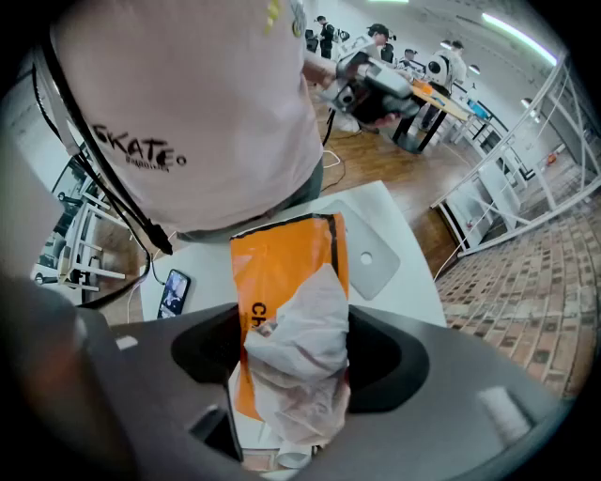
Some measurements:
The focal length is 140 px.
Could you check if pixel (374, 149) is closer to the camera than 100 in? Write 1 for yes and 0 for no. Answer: 1
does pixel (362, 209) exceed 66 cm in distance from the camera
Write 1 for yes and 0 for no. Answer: 0
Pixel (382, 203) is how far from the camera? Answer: 34.7 cm
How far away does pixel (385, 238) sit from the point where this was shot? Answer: 31.6 cm
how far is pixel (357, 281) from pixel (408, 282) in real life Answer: 13.3 cm
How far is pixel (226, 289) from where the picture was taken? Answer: 27.3 cm
